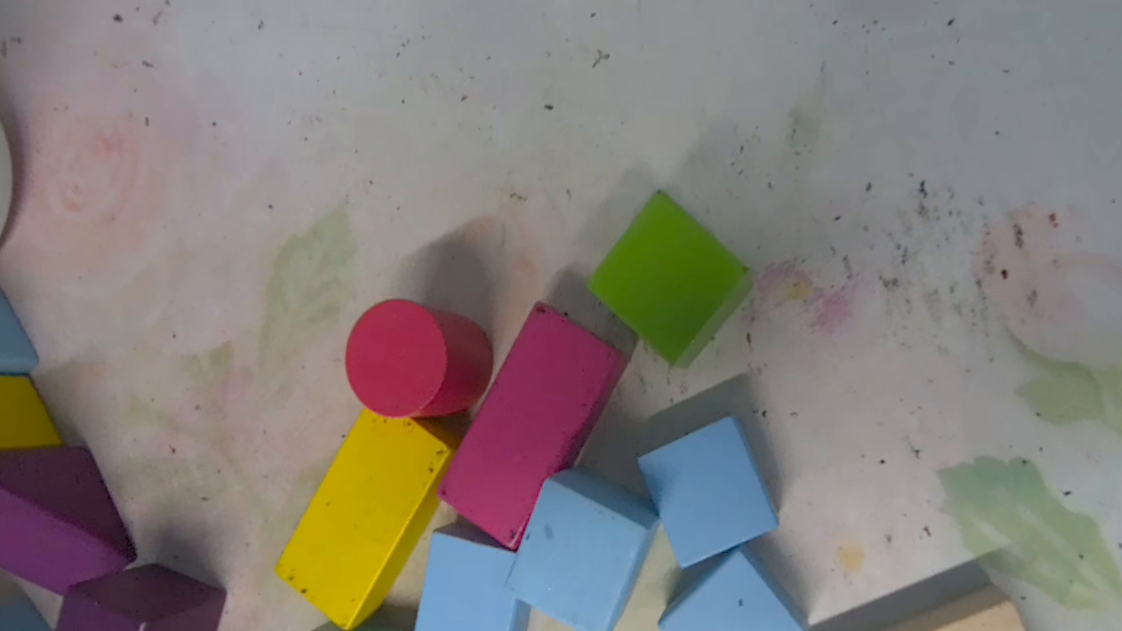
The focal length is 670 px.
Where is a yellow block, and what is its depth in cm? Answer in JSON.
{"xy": [365, 519], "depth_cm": 19.6}
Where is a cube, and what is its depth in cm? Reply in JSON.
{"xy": [592, 527], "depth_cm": 17.0}
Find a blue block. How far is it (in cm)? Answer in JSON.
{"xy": [732, 623], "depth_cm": 17.8}
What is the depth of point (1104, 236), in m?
0.18
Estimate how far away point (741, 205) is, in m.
0.20
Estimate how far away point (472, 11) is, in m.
0.21
